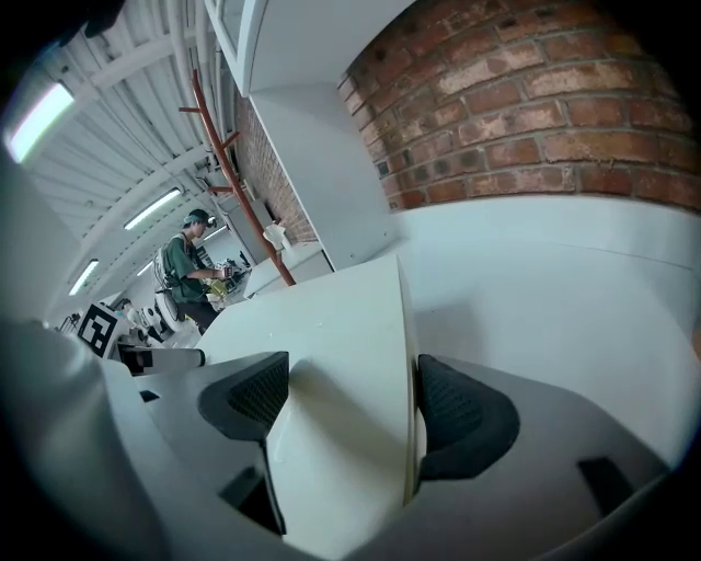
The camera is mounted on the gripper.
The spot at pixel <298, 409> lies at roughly 0.073 m from the camera.
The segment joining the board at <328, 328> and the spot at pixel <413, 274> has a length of 0.248 m.
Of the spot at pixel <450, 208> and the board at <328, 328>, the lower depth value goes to the board at <328, 328>.
